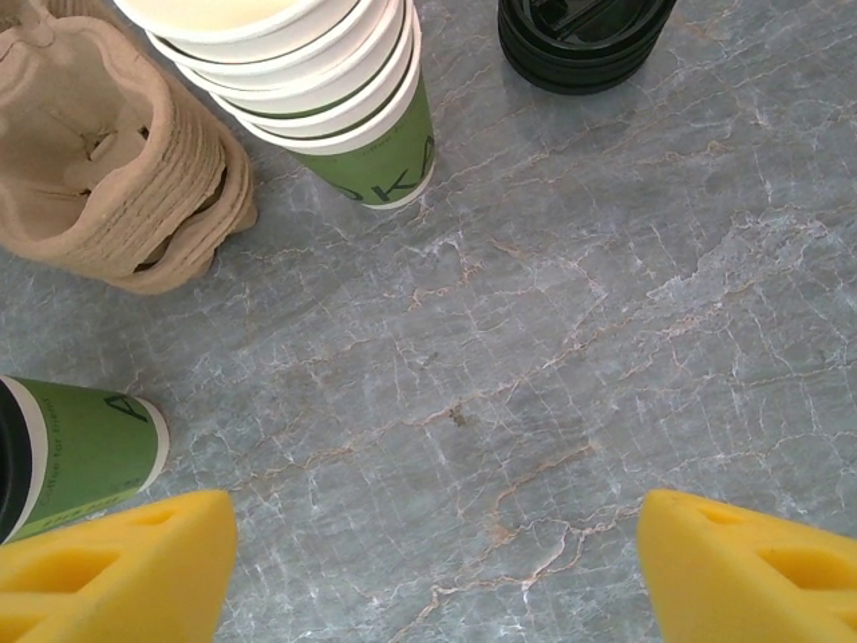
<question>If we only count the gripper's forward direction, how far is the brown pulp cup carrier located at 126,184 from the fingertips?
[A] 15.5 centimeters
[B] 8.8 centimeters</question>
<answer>A</answer>
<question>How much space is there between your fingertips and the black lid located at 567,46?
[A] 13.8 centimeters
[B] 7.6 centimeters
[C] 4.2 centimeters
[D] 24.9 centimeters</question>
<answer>D</answer>
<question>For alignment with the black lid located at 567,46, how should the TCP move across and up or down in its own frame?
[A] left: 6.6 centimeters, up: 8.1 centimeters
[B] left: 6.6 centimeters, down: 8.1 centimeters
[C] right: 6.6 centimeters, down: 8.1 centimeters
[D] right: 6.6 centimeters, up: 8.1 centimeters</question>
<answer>D</answer>
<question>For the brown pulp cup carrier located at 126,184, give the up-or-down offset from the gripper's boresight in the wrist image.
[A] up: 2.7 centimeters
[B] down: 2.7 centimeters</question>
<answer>A</answer>
